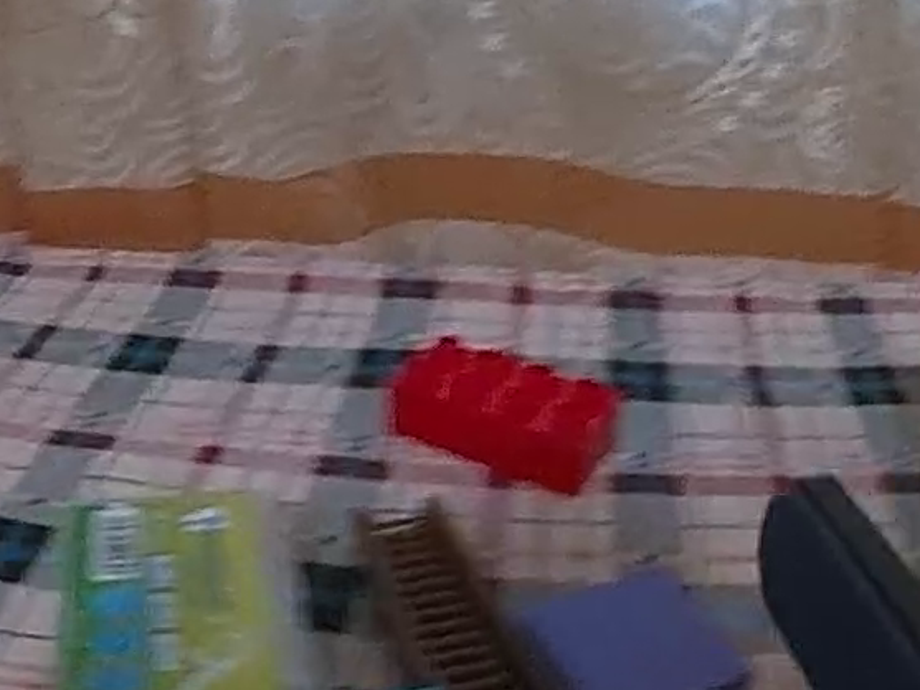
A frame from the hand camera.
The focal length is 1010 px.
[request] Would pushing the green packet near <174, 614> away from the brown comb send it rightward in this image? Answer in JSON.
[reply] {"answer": "no"}
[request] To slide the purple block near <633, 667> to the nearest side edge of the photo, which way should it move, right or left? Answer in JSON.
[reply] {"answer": "right"}
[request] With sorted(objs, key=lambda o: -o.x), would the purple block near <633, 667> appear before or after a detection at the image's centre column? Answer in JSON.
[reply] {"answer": "before"}
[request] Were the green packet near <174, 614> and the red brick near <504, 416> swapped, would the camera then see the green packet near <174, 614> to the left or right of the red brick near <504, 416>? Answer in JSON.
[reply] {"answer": "right"}
